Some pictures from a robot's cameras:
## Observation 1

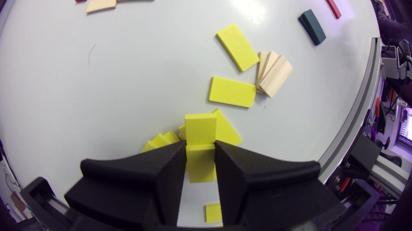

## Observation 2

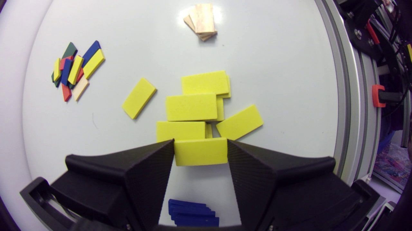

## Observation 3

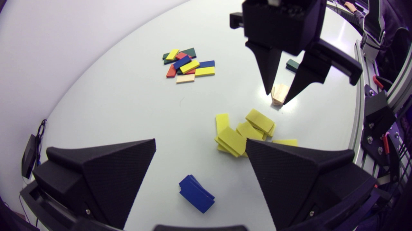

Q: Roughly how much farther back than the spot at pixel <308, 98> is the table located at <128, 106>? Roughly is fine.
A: 9 centimeters.
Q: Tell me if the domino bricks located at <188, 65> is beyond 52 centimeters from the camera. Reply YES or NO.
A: NO.
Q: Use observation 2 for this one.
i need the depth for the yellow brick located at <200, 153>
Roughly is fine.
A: 14 centimeters.
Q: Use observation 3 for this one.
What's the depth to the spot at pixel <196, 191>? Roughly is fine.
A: 16 centimeters.
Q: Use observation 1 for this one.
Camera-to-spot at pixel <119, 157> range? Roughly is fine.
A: 13 centimeters.
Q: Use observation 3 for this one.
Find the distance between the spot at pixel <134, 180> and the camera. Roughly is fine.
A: 7 centimeters.
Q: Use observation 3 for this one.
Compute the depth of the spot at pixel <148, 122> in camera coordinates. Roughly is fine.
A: 27 centimeters.
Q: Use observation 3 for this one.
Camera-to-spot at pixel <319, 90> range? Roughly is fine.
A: 22 centimeters.
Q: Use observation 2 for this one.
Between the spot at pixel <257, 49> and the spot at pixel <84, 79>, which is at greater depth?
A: The spot at pixel <84, 79>.
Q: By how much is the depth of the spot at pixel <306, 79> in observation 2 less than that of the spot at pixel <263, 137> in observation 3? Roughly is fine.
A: 7 centimeters.
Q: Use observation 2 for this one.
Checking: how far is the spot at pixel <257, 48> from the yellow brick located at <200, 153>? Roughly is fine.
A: 12 centimeters.
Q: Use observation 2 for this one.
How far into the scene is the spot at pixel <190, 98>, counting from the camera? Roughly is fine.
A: 12 centimeters.
